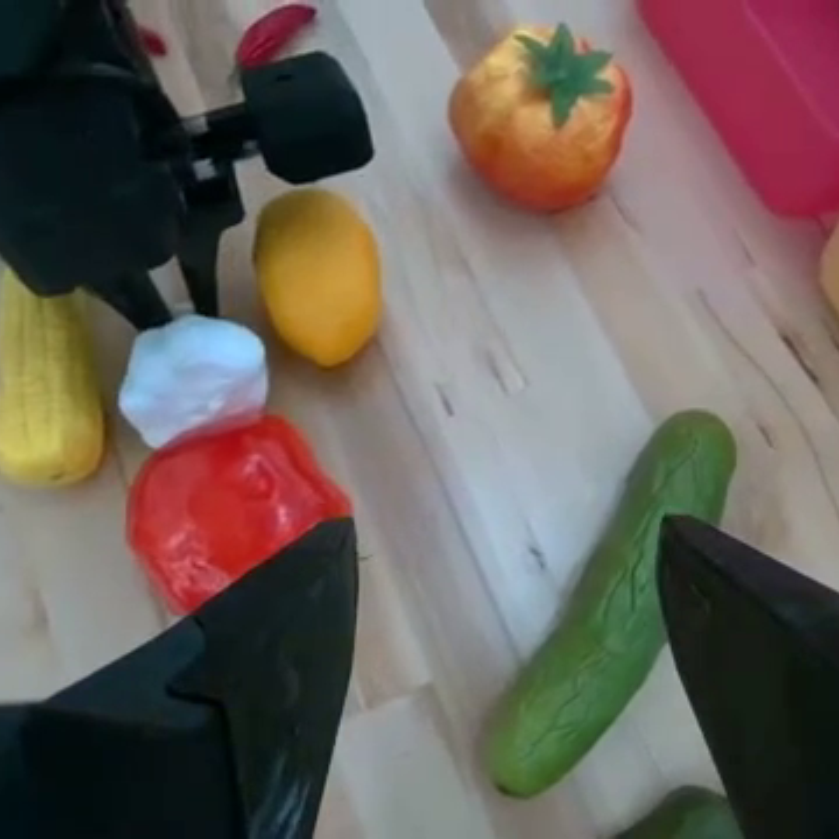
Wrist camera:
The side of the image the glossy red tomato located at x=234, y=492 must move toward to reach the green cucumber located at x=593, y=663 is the right.
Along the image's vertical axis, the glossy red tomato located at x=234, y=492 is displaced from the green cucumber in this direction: up.
